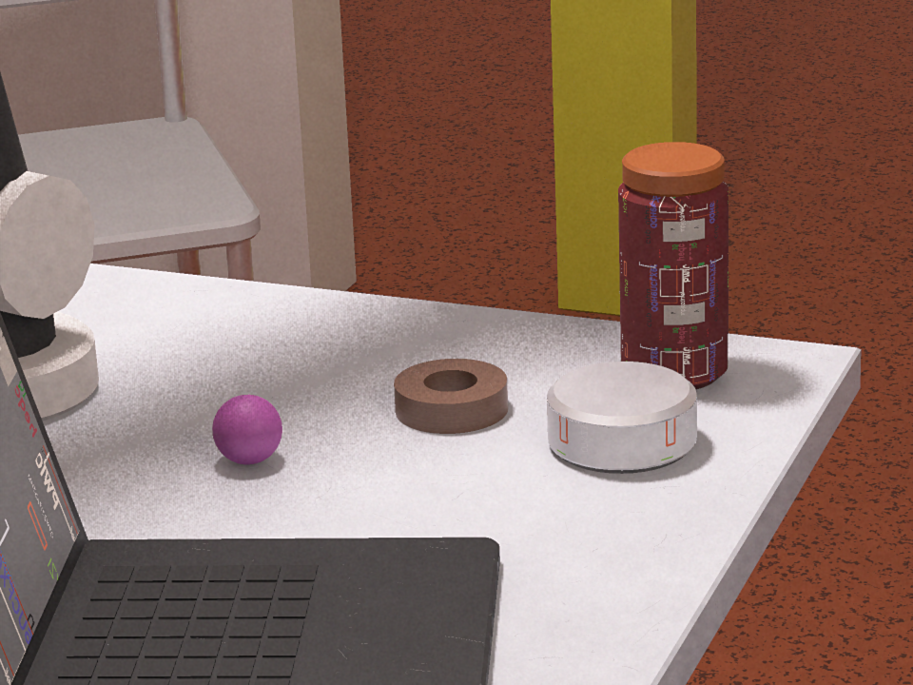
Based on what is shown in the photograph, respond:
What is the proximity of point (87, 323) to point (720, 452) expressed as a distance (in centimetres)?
45.4

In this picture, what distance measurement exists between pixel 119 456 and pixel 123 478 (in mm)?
30

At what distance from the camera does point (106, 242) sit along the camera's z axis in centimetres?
267.1

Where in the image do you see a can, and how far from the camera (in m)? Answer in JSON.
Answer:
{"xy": [622, 417], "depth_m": 1.358}

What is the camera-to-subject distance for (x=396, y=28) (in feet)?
16.854

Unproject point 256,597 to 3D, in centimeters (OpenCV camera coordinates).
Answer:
(-10.0, 12.7, 122.7)

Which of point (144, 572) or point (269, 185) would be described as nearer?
point (144, 572)

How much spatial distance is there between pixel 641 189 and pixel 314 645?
0.381 m

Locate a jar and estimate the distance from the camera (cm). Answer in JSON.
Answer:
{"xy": [674, 260], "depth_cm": 143.2}

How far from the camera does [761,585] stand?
2843 millimetres

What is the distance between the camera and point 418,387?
144.5 centimetres

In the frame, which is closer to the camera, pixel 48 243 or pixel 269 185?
pixel 48 243

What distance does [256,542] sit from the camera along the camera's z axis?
1.285 m

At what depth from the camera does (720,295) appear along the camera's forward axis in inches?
57.27

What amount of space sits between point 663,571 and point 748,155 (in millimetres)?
3073

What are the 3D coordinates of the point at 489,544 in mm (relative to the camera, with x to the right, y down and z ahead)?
(17, 105, 1273)

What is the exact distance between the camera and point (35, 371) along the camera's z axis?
145.5 cm

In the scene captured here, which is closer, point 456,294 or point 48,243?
point 48,243

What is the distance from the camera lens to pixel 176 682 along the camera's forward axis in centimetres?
115.4
